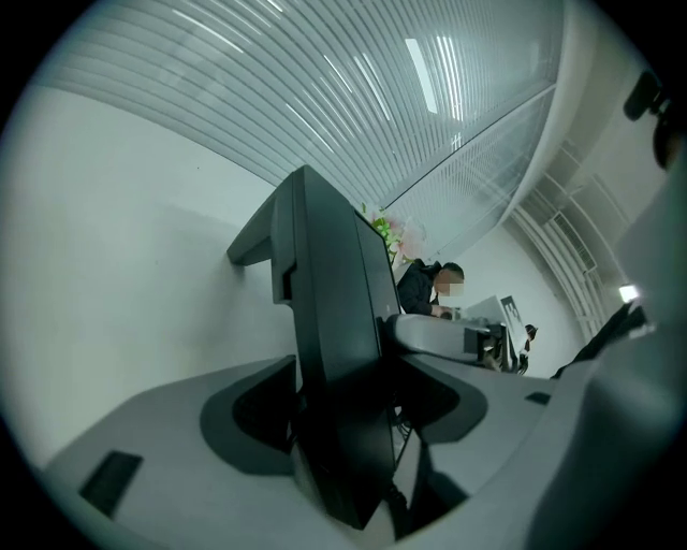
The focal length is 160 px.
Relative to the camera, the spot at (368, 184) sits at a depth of 47.2 cm.
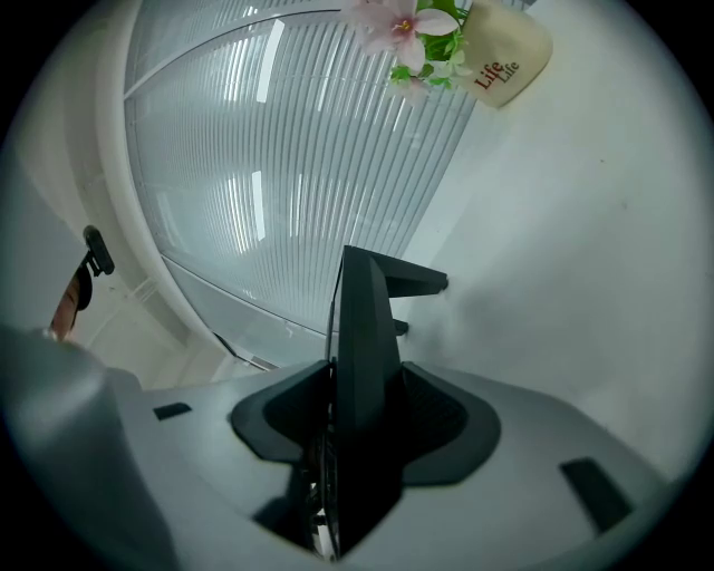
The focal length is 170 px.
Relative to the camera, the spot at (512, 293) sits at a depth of 8.5 cm.
